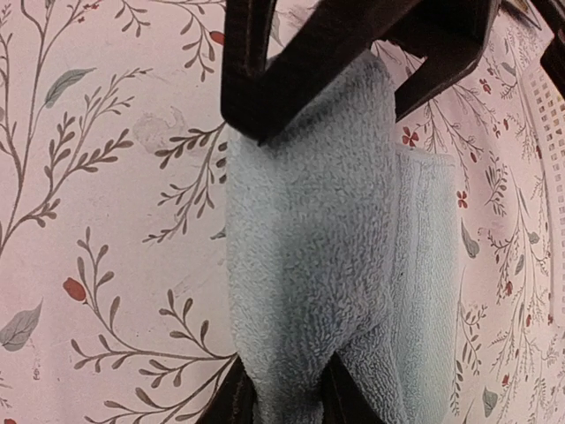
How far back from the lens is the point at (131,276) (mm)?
104
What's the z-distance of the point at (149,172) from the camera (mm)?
113
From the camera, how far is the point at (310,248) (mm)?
85
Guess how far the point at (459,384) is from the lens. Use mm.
150
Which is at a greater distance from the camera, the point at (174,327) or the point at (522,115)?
point at (522,115)
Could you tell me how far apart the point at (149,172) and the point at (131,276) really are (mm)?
42
